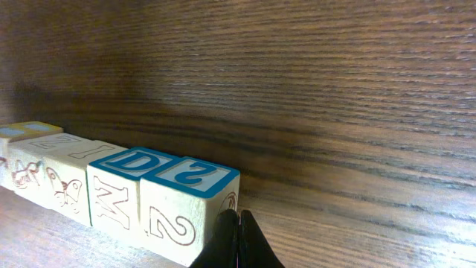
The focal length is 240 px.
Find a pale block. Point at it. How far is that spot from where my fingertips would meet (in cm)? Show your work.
Where the fingertips would meet: at (235, 221), depth ~ 9.5 cm
Pale block: at (67, 161), depth ~ 11.1 cm
Forward = object depth - fingertip depth = 11.1 - 9.5 = 1.6 cm
Right of the fingertips ~ -7.8 cm
Down from the fingertips ~ -2.2 cm
Straight-line distance = sqrt(forward**2 + right**2 + down**2) = sqrt(1.6**2 + (-7.8)**2 + (-2.2)**2) = 8.3 cm
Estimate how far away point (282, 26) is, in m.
0.093
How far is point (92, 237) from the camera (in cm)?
16.7
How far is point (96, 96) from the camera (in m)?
0.140
